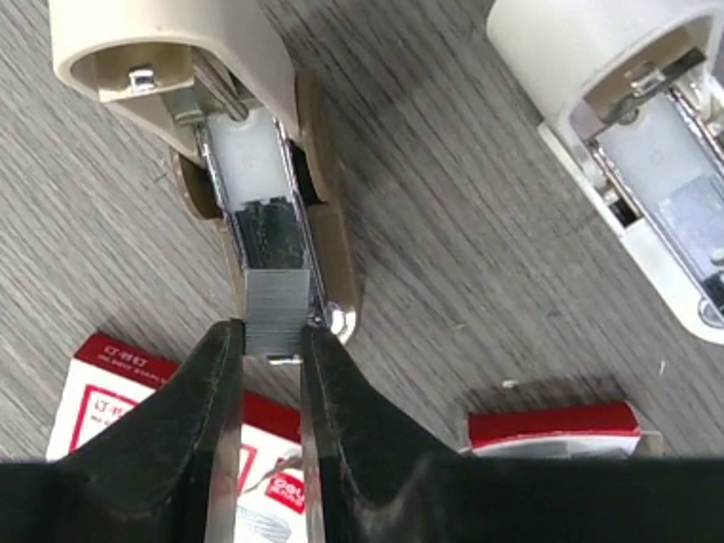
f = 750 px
<question>distance from point <386, 126> to point <495, 16>, in millimetres?</question>
<answer>Roughly 67 millimetres in a straight line.</answer>
<question>depth check: point <686, 107> beyond point <495, 16>? Reply YES or NO.</question>
<answer>YES.</answer>
<question>what depth is point <656, 297> at
(in millimetres)</question>
<answer>It's roughly 168 millimetres from the lens.</answer>
<question>Report the depth value at point <160, 236>. (in millimetres)</question>
<answer>Estimated at 169 millimetres.</answer>
